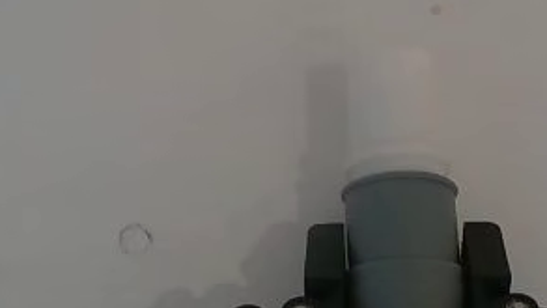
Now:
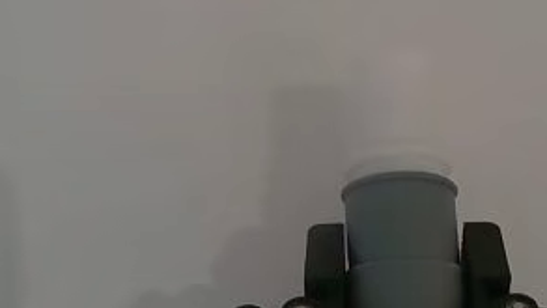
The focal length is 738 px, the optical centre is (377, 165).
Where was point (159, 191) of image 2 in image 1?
[196, 61]
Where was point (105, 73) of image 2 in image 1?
out of view
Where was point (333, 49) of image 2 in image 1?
out of view
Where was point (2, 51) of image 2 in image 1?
out of view
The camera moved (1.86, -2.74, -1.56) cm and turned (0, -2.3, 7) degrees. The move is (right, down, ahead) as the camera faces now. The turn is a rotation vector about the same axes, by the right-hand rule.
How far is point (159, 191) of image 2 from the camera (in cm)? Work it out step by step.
Same point in image 1: (196, 61)
Lens distortion: small
Corrected for the turn = (196, 61) rotated by (0, 2.3, -7) degrees = (216, 83)
Shift in y = 83 - 191 = -108 px
Pixels from centre = 83 - 165 = -82 px
Depth = (focal length · move down - pixels from centre · move ahead) / shift = (738 · (-2.74) - (-82) · (-1.56)) / (-108) = (-2022.12 - 127.92) / (-108) = -2150.04 / (-108) = 19.9 cm
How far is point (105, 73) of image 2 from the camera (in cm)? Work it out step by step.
Same point in image 1: out of view, so can't triangulate
Depth ≈ 21.0 cm
